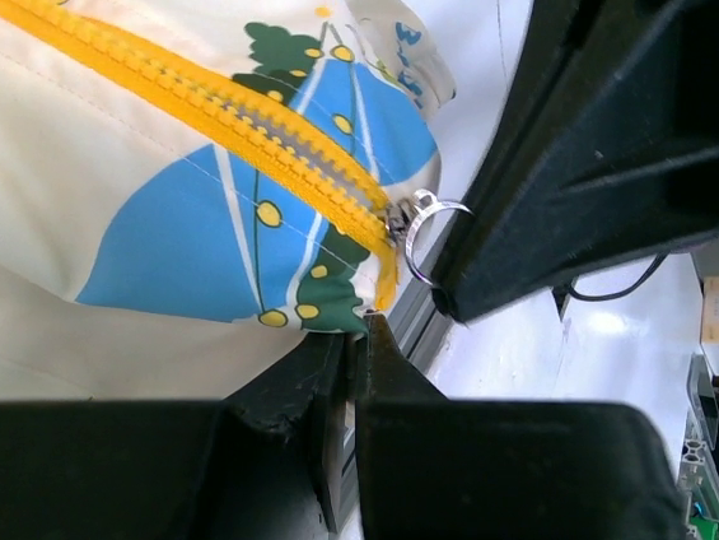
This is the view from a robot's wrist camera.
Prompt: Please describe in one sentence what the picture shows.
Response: The picture shows a close-up of a cream fabric item with a yellow zipper and a blue and green printed pattern, held by black gripper jaws while another black gripper is positioned at the metal ring of the zipper, above a white surface.

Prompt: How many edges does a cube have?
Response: Twelve edges

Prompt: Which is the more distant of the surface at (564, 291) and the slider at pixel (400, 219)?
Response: the surface at (564, 291)

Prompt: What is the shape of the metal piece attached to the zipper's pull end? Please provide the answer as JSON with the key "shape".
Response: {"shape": "ring"}

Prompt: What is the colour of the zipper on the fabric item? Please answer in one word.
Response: Yellow

